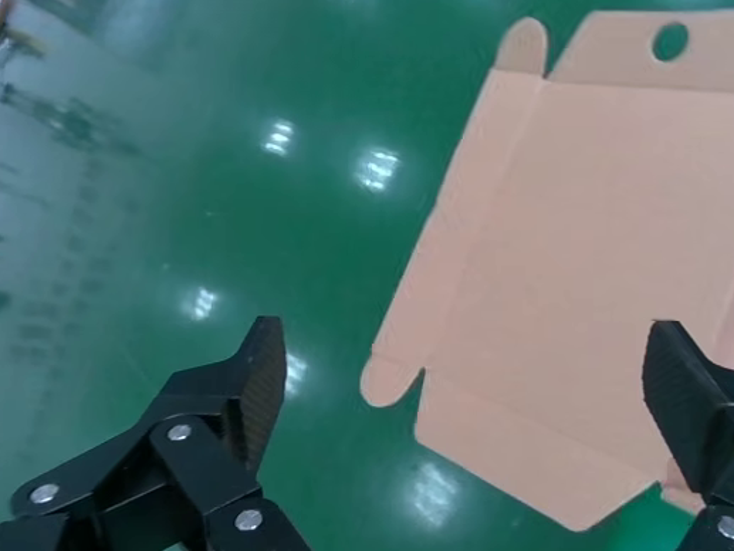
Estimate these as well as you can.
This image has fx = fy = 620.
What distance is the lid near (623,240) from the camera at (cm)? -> 38.4
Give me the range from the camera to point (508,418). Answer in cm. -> 39.3
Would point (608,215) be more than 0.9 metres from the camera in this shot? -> Nope.
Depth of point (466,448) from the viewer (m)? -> 0.407
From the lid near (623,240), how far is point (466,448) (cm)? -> 17.2
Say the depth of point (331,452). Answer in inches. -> 20.2
